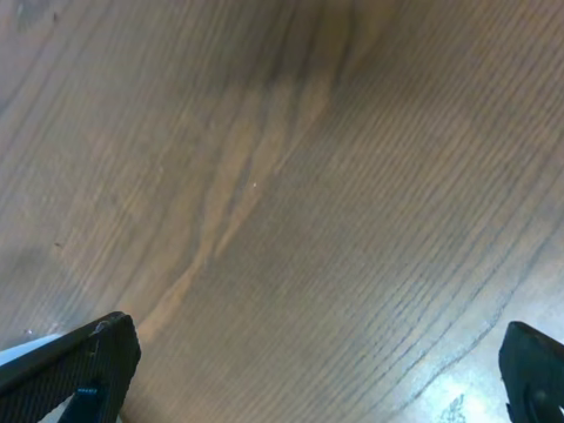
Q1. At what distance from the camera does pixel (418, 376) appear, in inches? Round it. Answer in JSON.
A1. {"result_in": 9}

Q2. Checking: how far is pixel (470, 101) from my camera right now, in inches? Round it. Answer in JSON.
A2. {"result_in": 8}

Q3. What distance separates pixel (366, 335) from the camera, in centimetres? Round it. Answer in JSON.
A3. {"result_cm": 25}

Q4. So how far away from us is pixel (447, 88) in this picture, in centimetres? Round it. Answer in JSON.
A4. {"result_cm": 22}

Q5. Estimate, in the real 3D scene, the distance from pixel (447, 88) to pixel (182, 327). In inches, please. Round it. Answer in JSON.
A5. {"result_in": 10}

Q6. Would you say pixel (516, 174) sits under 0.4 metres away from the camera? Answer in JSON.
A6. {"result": true}

